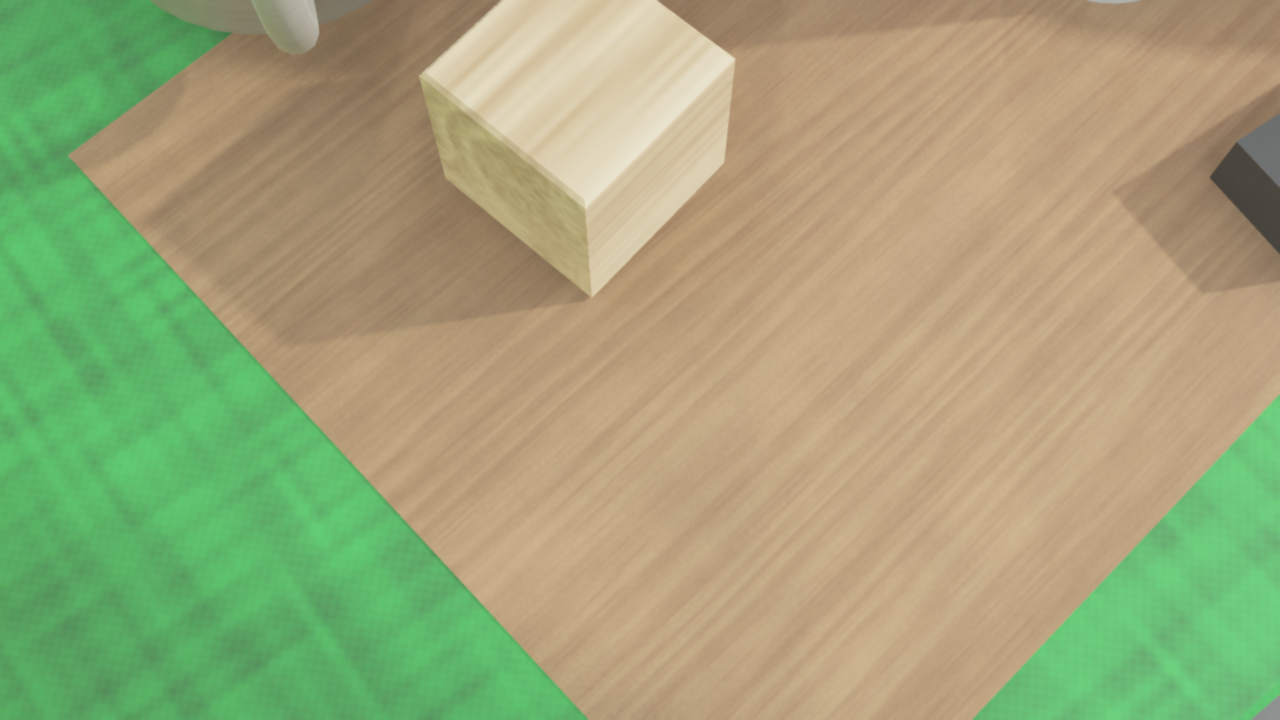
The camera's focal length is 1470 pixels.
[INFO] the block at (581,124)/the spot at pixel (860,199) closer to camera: The block at (581,124).
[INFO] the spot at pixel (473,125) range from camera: 29.8 cm.
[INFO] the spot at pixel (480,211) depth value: 33.7 cm.
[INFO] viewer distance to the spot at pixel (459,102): 29.5 cm.
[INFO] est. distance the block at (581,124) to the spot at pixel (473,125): 2.3 cm.
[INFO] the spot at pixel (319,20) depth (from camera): 35.4 cm.
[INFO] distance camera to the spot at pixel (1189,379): 32.2 cm.
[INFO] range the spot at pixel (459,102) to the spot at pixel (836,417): 10.5 cm.
